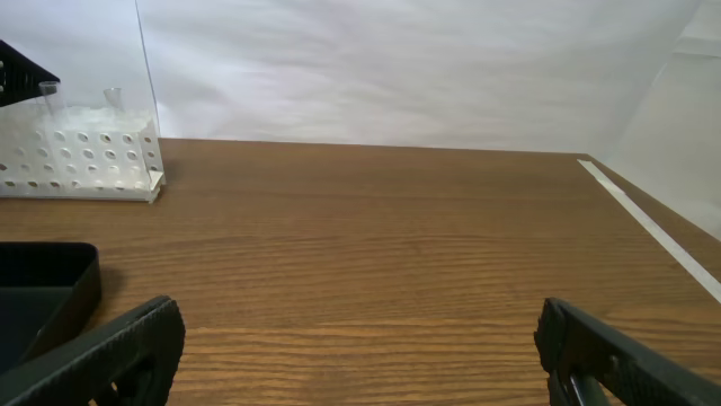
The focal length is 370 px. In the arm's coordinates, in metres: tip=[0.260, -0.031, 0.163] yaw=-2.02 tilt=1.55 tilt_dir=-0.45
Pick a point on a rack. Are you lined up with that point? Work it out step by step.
Rack: at (79, 164)
Spot straight below the gripper: below the image
Gap right in the image ≈ -0.308 m
Gap up in the image ≈ 0.301 m
Image right, in the arm's axes = (cos(yaw), sin(yaw)) = (cos(-2.02), sin(-2.02)) = (-0.434, -0.901)
Image up, in the arm's axes = (-sin(yaw), cos(yaw)) = (0.901, -0.434)
Move = gap right × image right + gap up × image up = -0.308 × (-0.434, -0.901) + 0.301 × (0.901, -0.434) = (0.405, 0.147) m
Goal = tip + move = (0.260, -0.031) + (0.405, 0.147) = (0.665, 0.116) m
Length of the move = √(0.405² + 0.147²) = 0.431 m
Lined up (within 0.02 m)? 0.431 ≥ 0.02, so no
